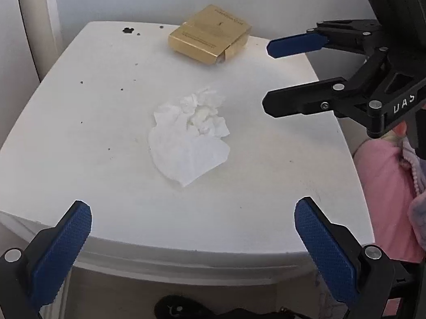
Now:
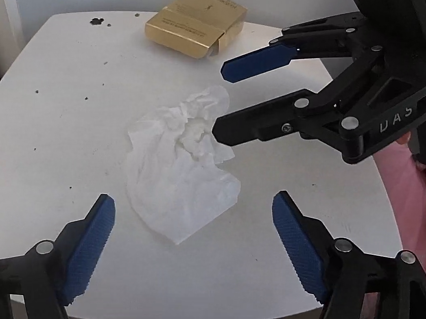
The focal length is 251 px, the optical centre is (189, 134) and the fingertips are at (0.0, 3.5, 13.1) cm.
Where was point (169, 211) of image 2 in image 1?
[180, 165]
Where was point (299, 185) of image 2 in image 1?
[278, 160]
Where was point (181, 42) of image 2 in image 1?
[196, 51]
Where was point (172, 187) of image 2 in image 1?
[182, 150]
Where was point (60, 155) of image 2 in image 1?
[101, 127]
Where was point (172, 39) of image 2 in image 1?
[189, 48]
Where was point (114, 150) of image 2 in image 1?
[142, 125]
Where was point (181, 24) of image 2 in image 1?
[197, 37]
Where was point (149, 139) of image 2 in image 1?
[168, 118]
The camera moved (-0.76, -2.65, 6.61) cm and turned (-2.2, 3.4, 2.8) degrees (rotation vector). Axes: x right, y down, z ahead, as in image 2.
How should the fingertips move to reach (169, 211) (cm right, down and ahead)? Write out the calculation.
In image 1: (180, 165)
Lens distortion: small
Without the rotation = (180, 165) rotated by (2.2, -3.4, -2.8) degrees = (166, 156)
Disparity in y = 156 - 211 = -55 px
Pixels from centre = 156 - 134 = 22 px
Depth = (focal length × move down - pixels from centre × move ahead) / disparity = (251 × (-2.65) - 22 × 6.61) / (-55) = (-665.15 - 145.42) / (-55) = -810.57 / (-55) = 14.7 cm
Right of the camera ≈ -1.2 cm
Down from the camera ≈ 4.7 cm
From the fingertips = (right, down, depth) - fingertips = (-1.2, 4.7, 14.7) - (0.0, 3.5, 13.1) = (-1.2, 1.2, 1.6) cm
Between the fingers? maybe
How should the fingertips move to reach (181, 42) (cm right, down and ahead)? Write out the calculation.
In image 1: (196, 51)
Lens distortion: small
Without the rotation = (196, 51) rotated by (2.2, -3.4, -2.8) degrees = (177, 40)
Disparity in x = 177 - 181 = -4 px, too small to triangulate
Estimated depth ≈ 23.2 cm
Right of the camera ≈ -0.8 cm
Down from the camera ≈ -8.9 cm
From the fingertips = (right, down, depth) - fingertips = (-0.8, -8.9, 23.2) - (0.0, 3.5, 13.1) = (-0.8, -12.4, 10.1) cm
Between the fingers? no
